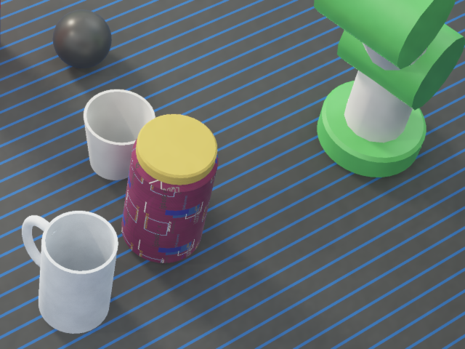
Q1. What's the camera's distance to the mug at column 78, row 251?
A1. 1.29 meters

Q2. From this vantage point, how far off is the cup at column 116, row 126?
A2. 1.41 meters

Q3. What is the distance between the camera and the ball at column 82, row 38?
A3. 1.44 meters

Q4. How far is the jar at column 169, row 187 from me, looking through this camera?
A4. 1.24 meters

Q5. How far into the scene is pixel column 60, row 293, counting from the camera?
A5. 1.23 meters

